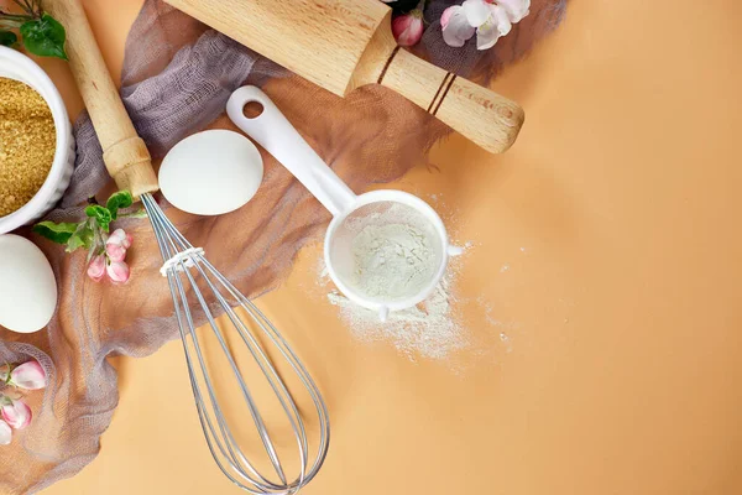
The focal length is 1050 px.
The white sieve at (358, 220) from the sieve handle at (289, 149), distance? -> 2.2 inches
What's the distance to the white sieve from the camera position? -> 22.9 inches
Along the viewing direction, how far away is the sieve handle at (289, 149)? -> 22.8 inches
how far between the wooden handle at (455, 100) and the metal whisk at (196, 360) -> 8.4 inches
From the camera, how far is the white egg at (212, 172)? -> 21.7 inches
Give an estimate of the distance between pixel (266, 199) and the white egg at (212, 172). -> 2.2 inches
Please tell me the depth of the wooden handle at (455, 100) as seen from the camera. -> 21.0 inches
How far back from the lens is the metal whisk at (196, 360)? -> 23.8 inches
